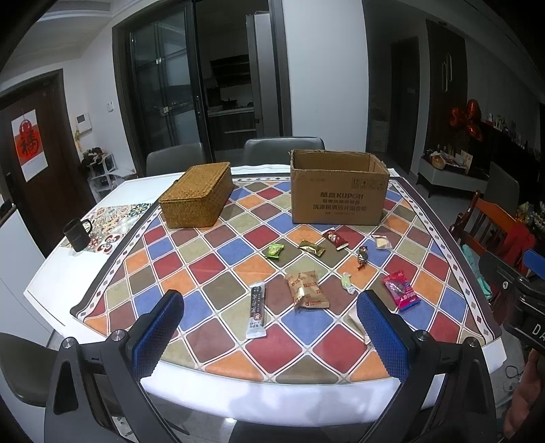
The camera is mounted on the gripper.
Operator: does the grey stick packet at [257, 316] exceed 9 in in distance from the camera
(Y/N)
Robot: Y
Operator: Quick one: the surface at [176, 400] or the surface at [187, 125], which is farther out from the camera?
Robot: surface at [187, 125]
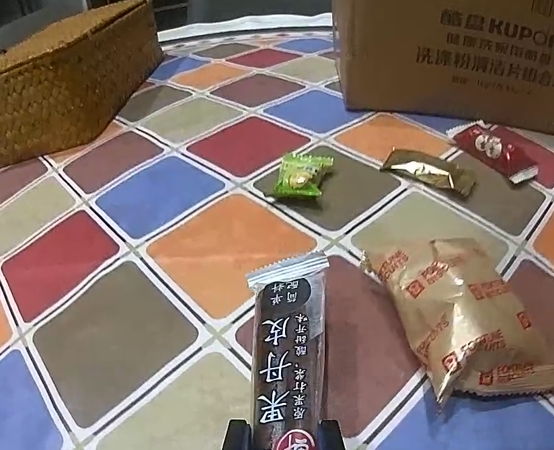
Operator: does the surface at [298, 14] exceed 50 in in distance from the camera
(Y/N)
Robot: N
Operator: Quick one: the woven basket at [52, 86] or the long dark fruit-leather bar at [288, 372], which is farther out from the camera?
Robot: woven basket
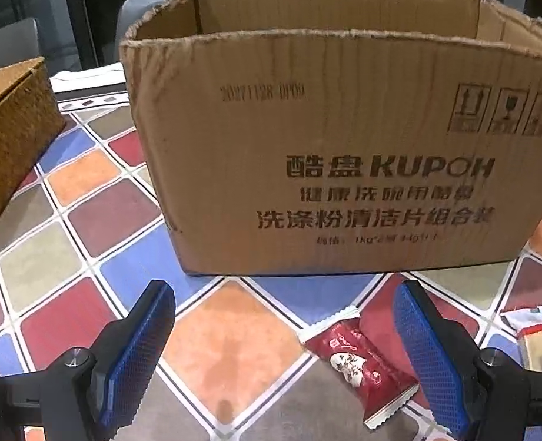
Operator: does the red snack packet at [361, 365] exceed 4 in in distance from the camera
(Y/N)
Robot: Y
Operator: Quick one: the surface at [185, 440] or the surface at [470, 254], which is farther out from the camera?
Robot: surface at [470, 254]
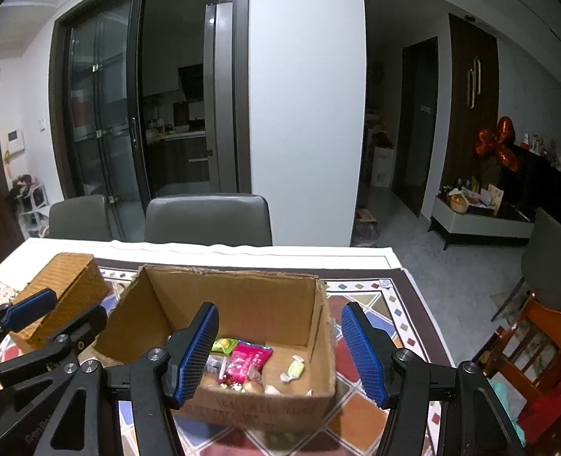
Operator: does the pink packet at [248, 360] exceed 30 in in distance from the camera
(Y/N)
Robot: N
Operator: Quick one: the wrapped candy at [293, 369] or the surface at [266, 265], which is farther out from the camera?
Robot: surface at [266, 265]
